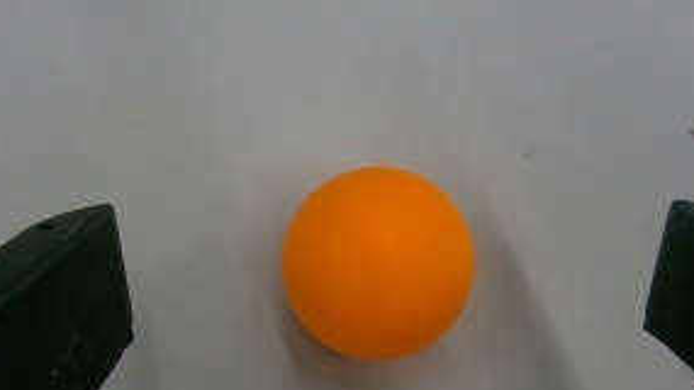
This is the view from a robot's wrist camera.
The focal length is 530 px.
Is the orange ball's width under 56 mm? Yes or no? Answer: yes
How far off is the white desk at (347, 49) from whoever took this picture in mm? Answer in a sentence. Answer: Relative to the camera, the white desk sits at a depth of 152 mm.
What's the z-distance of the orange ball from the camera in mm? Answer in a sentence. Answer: Looking through the camera, the orange ball is about 100 mm away.
